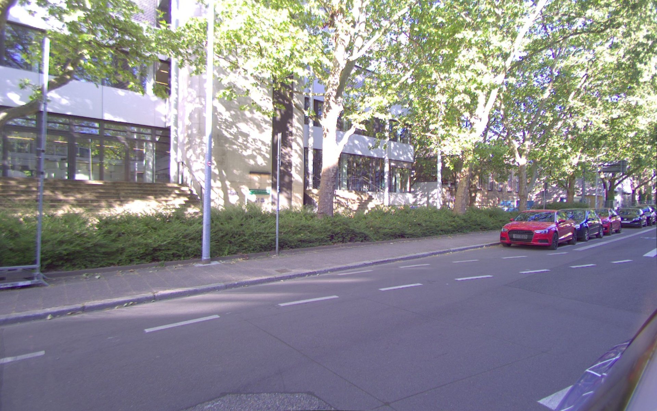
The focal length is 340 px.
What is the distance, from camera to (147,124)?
19131 millimetres

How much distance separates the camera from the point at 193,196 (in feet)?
54.0

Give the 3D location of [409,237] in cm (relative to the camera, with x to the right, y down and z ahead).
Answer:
(336, 134, 1341)

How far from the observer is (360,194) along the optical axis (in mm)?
23118

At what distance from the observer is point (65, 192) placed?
12.7 metres

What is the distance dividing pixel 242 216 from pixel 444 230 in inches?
362

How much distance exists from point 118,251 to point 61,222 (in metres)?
1.39

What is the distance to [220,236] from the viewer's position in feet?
29.9

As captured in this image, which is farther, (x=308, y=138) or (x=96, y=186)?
(x=308, y=138)

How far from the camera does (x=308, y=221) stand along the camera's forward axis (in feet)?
35.8

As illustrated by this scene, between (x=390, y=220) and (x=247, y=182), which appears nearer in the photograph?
(x=390, y=220)

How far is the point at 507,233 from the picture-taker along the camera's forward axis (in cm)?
1280

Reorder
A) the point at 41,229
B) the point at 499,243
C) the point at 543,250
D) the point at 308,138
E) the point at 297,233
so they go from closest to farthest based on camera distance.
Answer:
the point at 41,229 → the point at 297,233 → the point at 543,250 → the point at 499,243 → the point at 308,138

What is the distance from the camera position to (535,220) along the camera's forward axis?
12.6m

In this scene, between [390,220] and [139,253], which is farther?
[390,220]

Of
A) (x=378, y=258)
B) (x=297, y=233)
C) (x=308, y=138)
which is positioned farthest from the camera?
(x=308, y=138)

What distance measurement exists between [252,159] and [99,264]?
11447 millimetres

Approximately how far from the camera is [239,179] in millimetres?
17342

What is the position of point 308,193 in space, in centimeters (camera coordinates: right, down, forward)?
(-97, -48, 2099)

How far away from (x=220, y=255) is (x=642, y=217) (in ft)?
99.7

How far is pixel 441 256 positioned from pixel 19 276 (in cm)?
983

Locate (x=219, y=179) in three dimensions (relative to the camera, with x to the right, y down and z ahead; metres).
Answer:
(-5.14, -1.03, 16.69)

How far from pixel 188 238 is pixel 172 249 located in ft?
1.65
